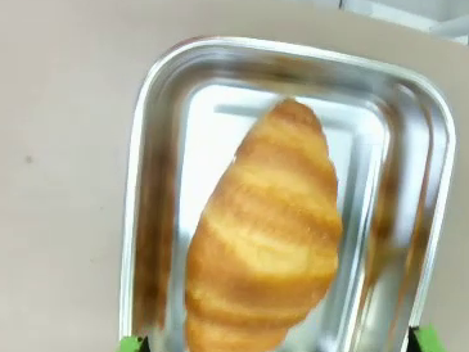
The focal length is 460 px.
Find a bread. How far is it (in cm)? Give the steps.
Position in the image: (261, 261)
Edges: (200, 219), (329, 283)
Size in pixels = √((329 − 200)² + (283 − 219)²) = 144 px
Actual size ≈ 6.4 cm
Distance from the camera = focal length × actual size / size in pixels = 460 × 6.4 / 144 = 20.4 cm
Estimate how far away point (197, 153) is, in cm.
22.3
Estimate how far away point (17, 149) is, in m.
0.217
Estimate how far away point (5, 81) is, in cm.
20.7
